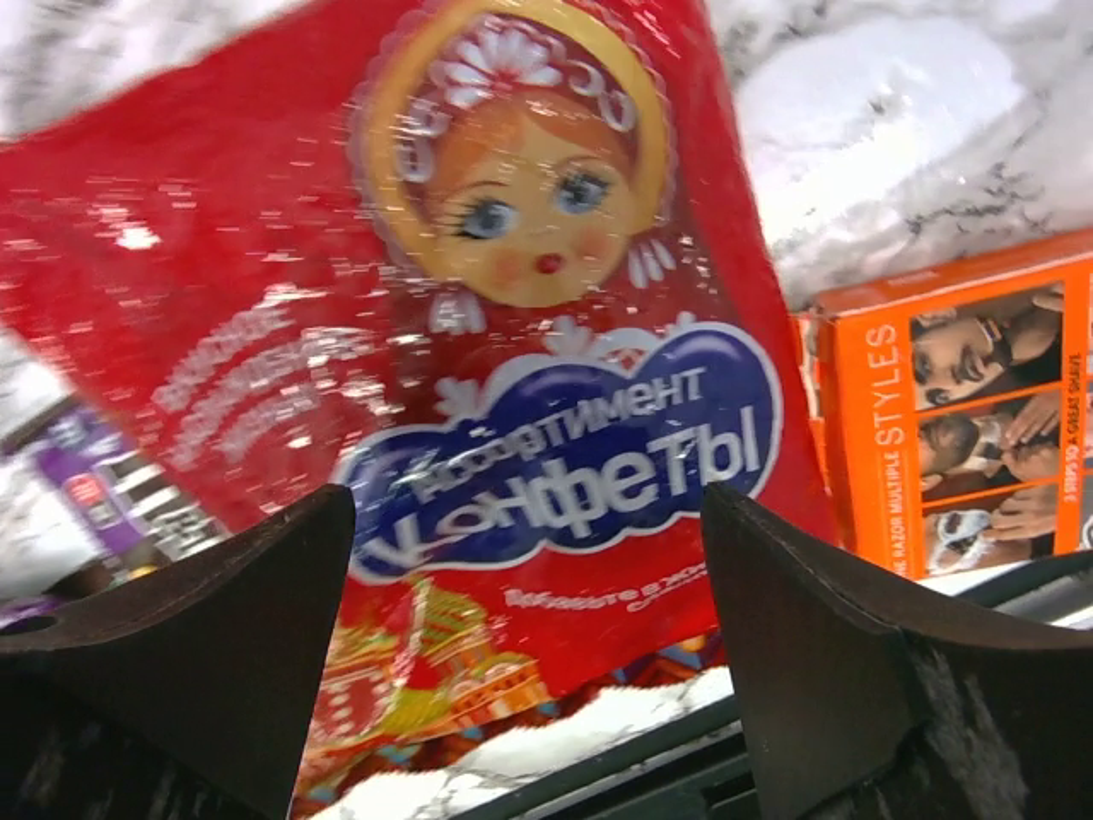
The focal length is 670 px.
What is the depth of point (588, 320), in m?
0.15
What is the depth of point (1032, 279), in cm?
17.7
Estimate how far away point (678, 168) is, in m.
0.15
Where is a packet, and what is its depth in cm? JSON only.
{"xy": [422, 255], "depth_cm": 14.8}
